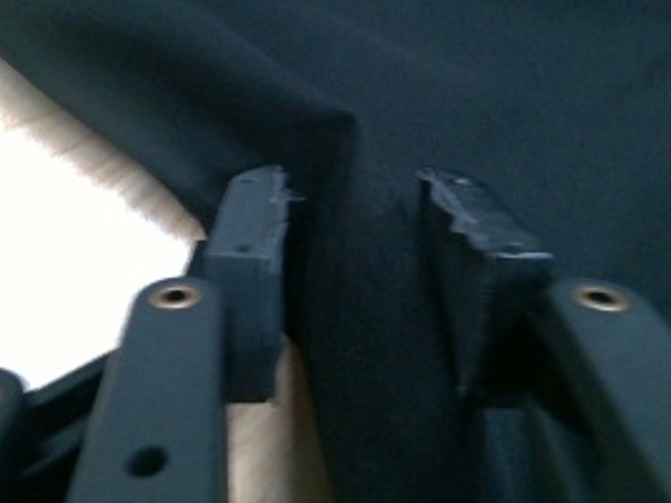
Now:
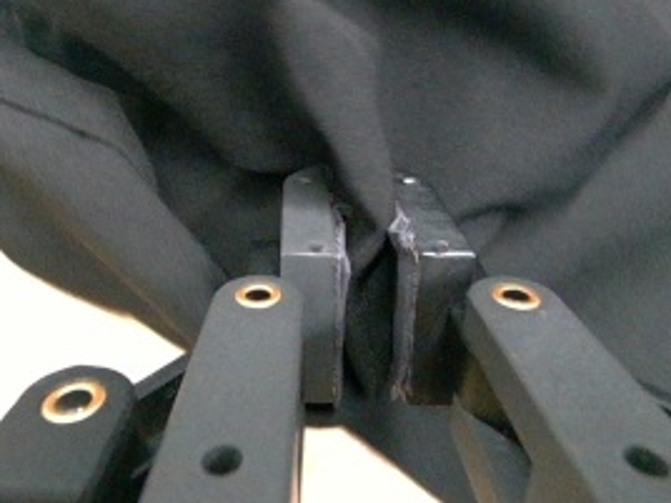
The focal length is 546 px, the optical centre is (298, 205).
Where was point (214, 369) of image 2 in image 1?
on the gripper
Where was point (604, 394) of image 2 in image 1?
on the gripper
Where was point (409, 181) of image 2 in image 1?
on the gripper
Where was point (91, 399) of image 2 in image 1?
on the gripper
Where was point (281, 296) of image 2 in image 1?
on the gripper
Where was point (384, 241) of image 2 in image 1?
on the gripper
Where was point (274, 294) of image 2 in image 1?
on the gripper
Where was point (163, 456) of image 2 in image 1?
on the gripper
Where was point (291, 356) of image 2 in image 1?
on the gripper
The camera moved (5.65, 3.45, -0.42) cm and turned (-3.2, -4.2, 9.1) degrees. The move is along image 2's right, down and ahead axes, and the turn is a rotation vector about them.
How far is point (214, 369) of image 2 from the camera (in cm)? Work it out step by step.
Match in image 1: it moves with the camera, so can't triangulate
Depth ≈ 5.9 cm
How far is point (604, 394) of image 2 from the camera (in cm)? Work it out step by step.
Match in image 1: it moves with the camera, so can't triangulate
Depth ≈ 5.4 cm
